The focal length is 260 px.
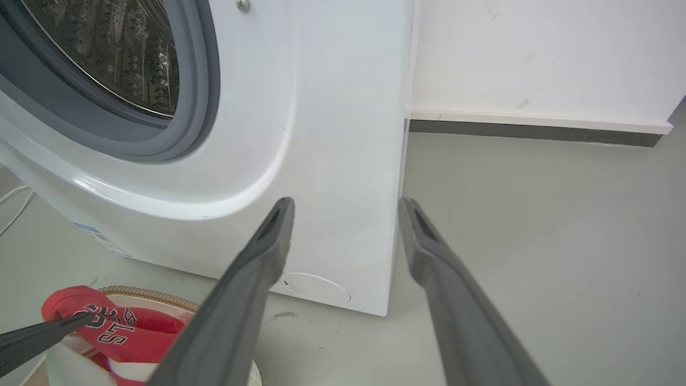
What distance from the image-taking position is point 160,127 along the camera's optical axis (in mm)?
346

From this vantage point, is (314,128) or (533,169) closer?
(314,128)

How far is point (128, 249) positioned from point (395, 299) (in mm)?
537

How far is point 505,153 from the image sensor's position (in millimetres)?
729

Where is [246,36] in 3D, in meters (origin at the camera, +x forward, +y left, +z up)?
(0.178, 0.064, 0.104)

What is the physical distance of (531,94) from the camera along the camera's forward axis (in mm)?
674

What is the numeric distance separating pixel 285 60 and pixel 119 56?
530 millimetres

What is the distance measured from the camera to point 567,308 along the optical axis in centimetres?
43.6

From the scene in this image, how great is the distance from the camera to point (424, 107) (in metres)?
0.782

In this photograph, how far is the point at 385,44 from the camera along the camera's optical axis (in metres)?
0.143

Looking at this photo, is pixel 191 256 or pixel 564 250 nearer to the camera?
pixel 191 256

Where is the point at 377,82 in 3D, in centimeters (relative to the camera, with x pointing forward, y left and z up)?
(15.9, -2.2, 6.5)

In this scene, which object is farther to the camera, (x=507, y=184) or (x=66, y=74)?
(x=507, y=184)

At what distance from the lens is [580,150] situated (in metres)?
0.699

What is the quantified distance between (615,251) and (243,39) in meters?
0.717

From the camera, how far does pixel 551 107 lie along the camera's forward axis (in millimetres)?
682

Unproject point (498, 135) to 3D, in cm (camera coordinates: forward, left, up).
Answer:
(77.1, -46.4, 16.1)

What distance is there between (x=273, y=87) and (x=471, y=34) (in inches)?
24.66

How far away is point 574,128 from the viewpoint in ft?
2.285

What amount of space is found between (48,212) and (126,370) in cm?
76.4

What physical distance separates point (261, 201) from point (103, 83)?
1.075ft

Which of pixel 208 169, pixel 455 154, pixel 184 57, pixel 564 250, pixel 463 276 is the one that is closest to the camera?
pixel 463 276

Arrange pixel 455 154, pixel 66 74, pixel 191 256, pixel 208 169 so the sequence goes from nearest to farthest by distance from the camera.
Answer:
pixel 208 169
pixel 66 74
pixel 191 256
pixel 455 154
